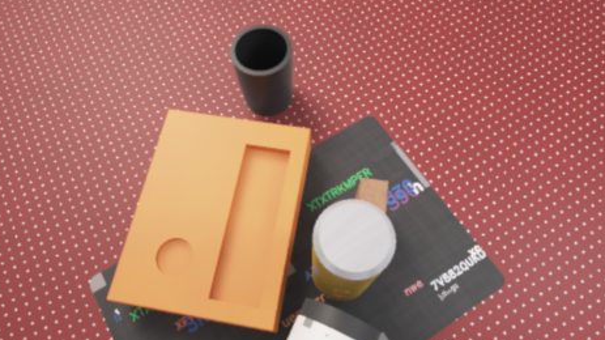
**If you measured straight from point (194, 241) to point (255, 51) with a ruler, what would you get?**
8.0 inches

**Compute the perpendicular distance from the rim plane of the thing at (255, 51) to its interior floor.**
2.9 inches

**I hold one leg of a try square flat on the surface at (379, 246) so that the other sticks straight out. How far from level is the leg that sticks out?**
90 deg

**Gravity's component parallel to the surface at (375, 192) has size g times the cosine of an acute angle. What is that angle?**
90 deg

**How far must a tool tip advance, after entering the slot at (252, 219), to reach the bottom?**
0.4 inches

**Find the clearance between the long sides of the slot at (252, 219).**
1.7 inches

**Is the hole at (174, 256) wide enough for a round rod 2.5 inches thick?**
No

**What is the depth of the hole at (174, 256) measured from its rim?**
0.2 inches

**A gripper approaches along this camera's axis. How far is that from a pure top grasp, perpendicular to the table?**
23 deg

